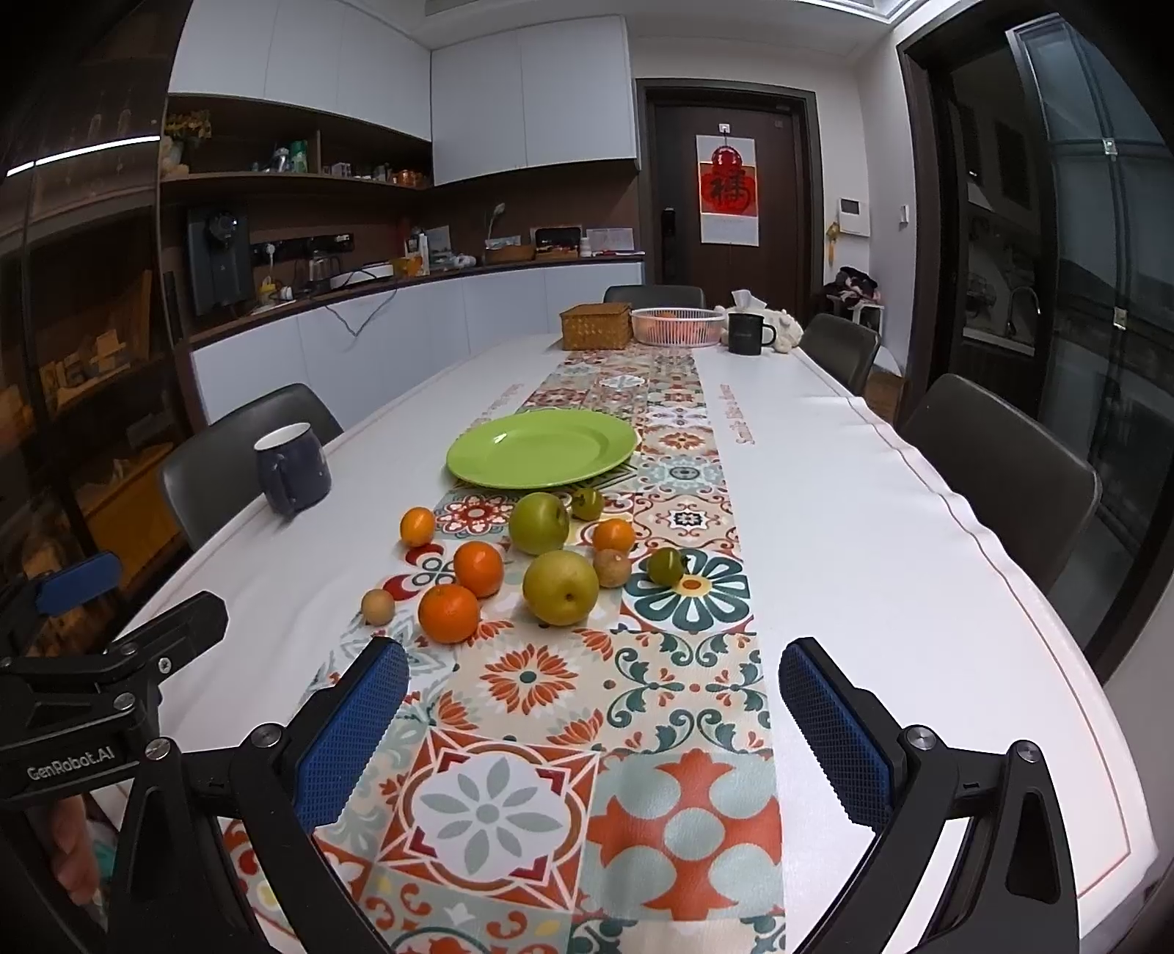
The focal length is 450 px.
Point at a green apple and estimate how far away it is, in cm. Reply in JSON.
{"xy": [560, 584], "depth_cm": 27.6}
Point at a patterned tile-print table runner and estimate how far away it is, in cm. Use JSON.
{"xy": [560, 789], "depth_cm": 19.3}
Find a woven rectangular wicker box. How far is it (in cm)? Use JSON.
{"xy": [588, 326], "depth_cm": 104.7}
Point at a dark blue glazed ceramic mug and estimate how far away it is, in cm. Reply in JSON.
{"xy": [291, 461], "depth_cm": 42.5}
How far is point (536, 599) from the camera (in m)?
0.28
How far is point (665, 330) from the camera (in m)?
1.06
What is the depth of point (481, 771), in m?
0.20
